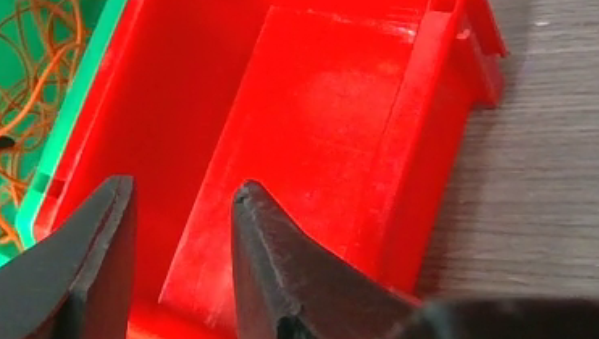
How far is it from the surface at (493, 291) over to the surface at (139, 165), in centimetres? around 13.4 centimetres
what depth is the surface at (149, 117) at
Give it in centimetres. around 26.4 centimetres
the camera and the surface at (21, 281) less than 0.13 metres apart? yes
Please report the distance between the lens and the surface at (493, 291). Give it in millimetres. around 253 millimetres
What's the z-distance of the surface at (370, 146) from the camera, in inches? around 11.1 inches
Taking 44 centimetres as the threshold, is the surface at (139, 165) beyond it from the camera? no
